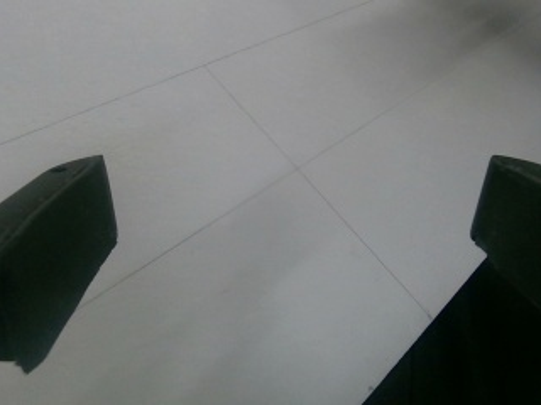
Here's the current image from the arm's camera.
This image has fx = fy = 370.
In camera coordinates, the spot at (482, 137) has a depth of 0.26 meters.
Depth-wise, of the spot at (56, 228) and the spot at (12, 137), the nearer is the spot at (56, 228).
From the viewpoint of this photo, the spot at (406, 194) is 0.22 meters away.
The distance from the camera to the spot at (459, 172) is 0.24 meters.
By my estimate, the spot at (178, 297) is 0.17 meters from the camera.
The real-world distance between the spot at (56, 228) and the spot at (470, 86) is approximately 0.31 meters.
Seen from the camera, the spot at (470, 86) lies at a depth of 0.29 meters.
The Euclidean distance from the spot at (12, 137) to the spot at (406, 194) measures 0.22 meters.
